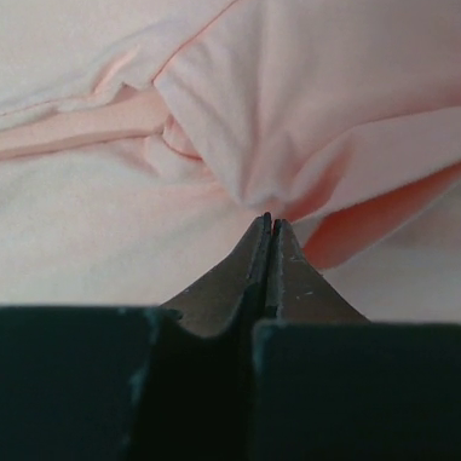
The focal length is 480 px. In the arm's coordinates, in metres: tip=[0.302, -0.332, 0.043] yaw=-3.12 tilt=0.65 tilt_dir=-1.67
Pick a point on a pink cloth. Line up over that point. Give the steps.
Pink cloth: pixel (366, 62)
Going straight down, the gripper lands at: (272, 213)
Error right in the image ≈ 0.032 m
Error up in the image ≈ 0.051 m
Image right, in the arm's axes = (cos(yaw), sin(yaw)) = (cos(-3.12), sin(-3.12)) = (-1.000, -0.022)
Image up, in the arm's axes = (-sin(yaw), cos(yaw)) = (0.022, -1.000)
Move = error right × image right + error up × image up = 0.032 × (-1.000, -0.022) + 0.051 × (0.022, -1.000) = (-0.031, -0.052) m
New position = tip + move = (0.302, -0.332) + (-0.031, -0.052) = (0.271, -0.384) m
Distance to move = √((-0.031)² + (-0.052)²) = 0.061 m
Lined up to begin with (within 0.02 m)? 0.061 ≥ 0.02, so no
